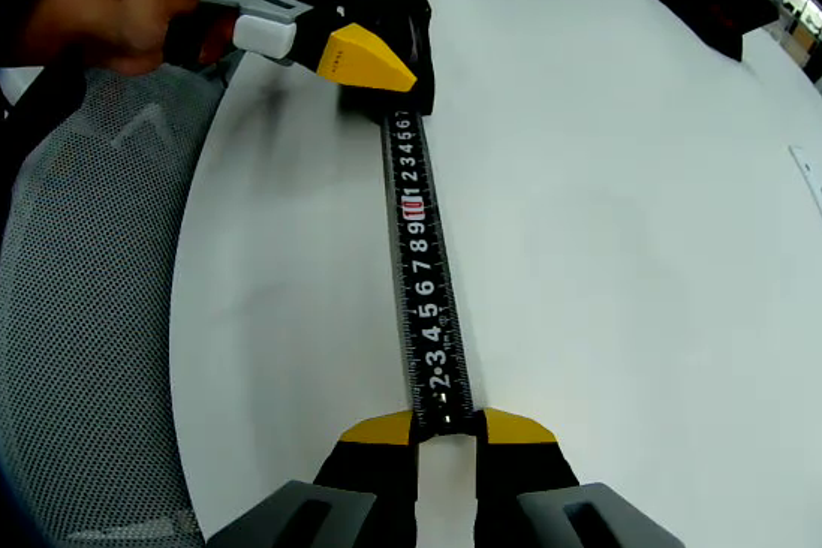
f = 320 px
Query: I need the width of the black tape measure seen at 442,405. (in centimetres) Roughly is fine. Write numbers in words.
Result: Two centimetres.
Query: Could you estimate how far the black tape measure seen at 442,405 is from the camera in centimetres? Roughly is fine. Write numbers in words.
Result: Eleven centimetres.
